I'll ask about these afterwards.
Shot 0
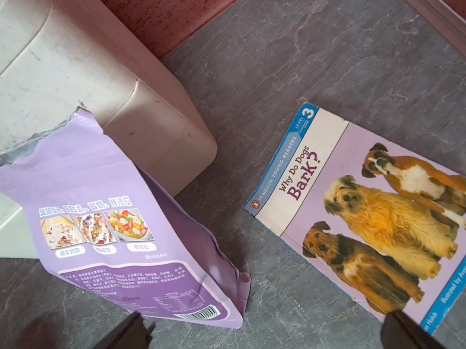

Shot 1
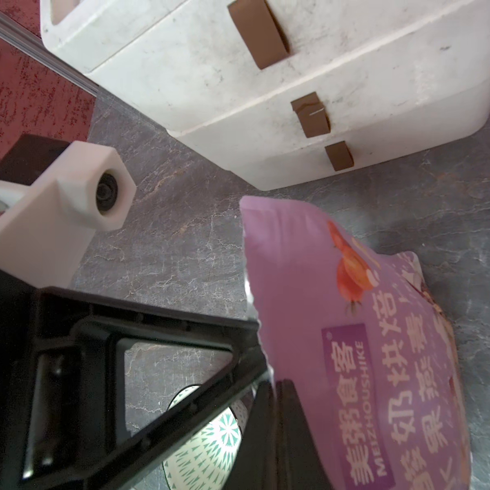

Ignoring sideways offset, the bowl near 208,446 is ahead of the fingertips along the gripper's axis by 13.1 cm.
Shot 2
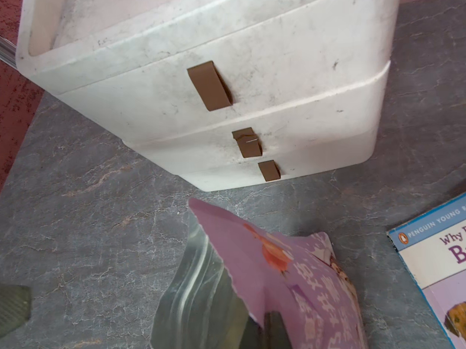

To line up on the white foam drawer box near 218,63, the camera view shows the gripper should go up.
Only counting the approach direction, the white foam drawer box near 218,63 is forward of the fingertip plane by 12.9 cm.
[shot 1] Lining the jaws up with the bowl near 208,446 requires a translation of 8.0 cm to the left and 27.0 cm down.
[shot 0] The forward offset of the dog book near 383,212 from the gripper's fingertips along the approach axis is 16.0 cm.
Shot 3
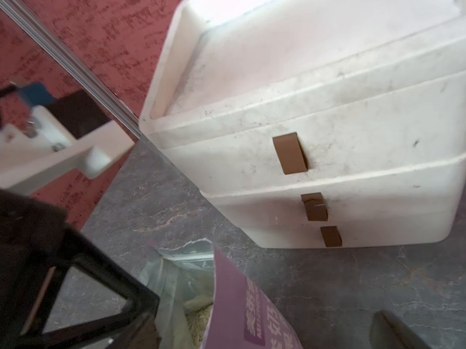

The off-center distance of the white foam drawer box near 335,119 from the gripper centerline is 5.0 cm to the right.
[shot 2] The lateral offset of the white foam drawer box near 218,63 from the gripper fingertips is 3.2 cm to the left.
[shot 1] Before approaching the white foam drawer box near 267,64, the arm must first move 0.5 cm to the left and 10.2 cm up.
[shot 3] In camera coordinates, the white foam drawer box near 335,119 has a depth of 17.7 cm.
